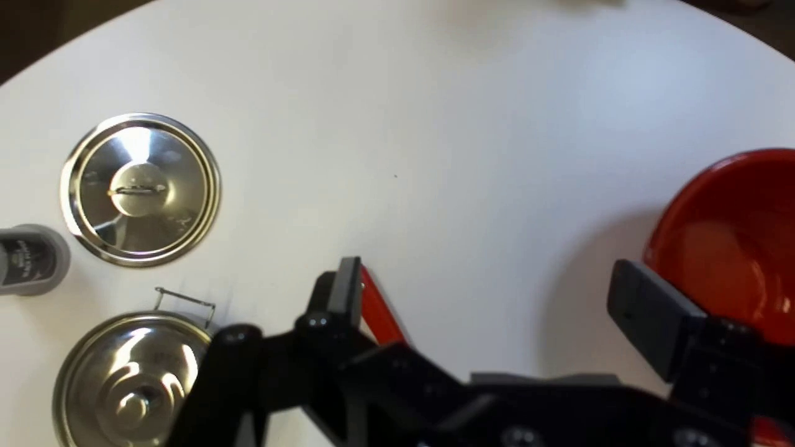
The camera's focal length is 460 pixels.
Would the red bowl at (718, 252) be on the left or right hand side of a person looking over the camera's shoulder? Right.
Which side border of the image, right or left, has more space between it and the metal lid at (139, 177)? Right.
